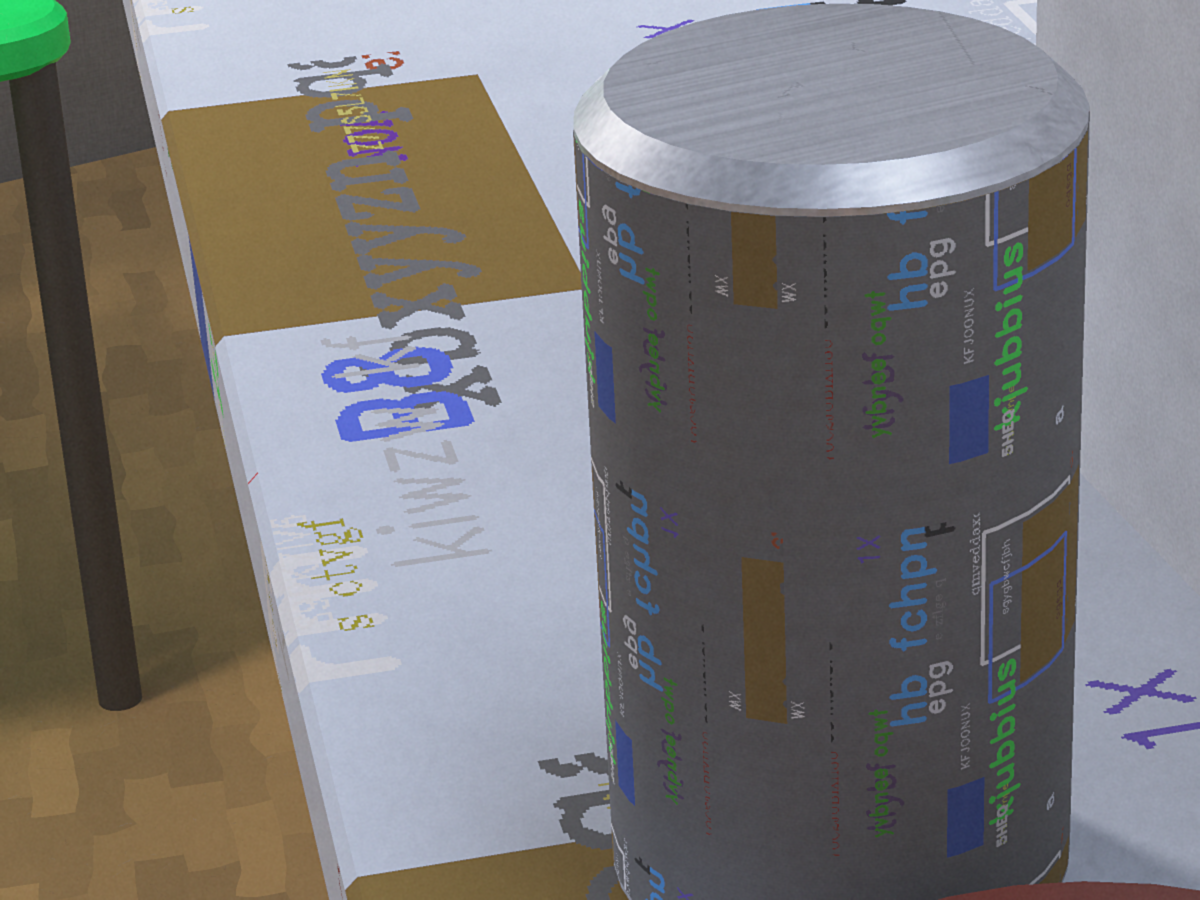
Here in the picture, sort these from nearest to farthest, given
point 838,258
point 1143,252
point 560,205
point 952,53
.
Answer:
point 838,258, point 952,53, point 1143,252, point 560,205

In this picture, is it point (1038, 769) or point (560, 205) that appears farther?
point (560, 205)

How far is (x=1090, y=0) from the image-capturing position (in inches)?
20.16

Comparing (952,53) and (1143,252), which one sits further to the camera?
(1143,252)

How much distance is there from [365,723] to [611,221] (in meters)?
0.13

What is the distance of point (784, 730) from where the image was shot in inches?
15.70

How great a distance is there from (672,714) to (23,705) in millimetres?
1608

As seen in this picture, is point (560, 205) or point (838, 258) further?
point (560, 205)

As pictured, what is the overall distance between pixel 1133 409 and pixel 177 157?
273mm

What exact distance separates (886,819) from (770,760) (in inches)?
0.69

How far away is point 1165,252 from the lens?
501 millimetres

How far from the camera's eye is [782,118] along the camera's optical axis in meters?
0.38

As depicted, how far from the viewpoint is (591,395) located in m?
0.41

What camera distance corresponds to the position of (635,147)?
377 millimetres

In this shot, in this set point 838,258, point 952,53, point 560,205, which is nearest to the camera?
point 838,258

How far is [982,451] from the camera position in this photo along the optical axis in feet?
1.26

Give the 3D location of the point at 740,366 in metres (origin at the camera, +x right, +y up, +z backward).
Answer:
(0.017, 0.010, -0.376)

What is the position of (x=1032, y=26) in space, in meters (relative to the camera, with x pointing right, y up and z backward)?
(0.108, 0.105, -0.762)

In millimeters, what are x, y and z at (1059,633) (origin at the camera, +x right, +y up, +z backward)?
(62, -25, -410)

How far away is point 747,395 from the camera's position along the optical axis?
378mm

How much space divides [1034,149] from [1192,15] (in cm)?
11.4

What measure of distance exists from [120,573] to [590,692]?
1454 millimetres

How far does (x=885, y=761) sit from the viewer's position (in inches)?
15.75
